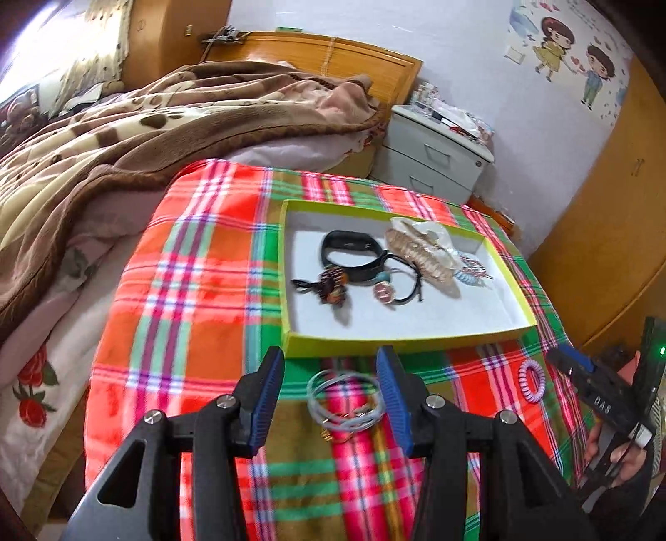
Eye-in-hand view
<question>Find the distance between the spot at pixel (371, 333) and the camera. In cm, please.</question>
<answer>20.2 cm</answer>
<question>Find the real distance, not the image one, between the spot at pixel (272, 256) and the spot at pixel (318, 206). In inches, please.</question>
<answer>2.8 in</answer>
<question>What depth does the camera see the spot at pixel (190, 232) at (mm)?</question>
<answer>216 mm</answer>
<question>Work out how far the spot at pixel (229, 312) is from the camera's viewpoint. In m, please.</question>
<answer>0.182 m</answer>
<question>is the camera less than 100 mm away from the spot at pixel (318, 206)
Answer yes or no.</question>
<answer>no</answer>
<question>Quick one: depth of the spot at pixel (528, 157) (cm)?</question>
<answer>89.2 cm</answer>
